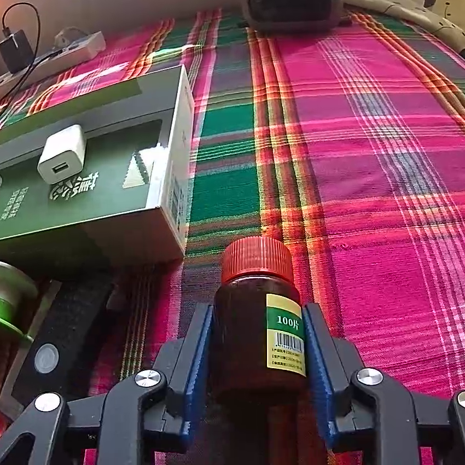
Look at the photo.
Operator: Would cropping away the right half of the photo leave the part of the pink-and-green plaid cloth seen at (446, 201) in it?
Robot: no
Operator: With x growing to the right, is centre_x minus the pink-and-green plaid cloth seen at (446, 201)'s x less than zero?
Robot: yes
